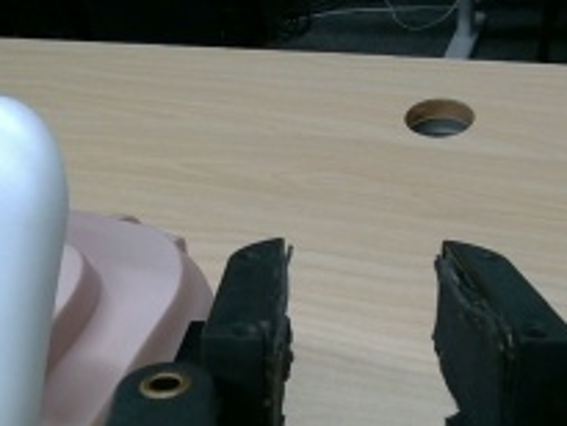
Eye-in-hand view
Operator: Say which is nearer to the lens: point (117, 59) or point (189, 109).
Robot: Point (189, 109)
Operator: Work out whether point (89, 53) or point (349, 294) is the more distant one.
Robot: Point (89, 53)
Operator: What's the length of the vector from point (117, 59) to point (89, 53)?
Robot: 3.7 cm
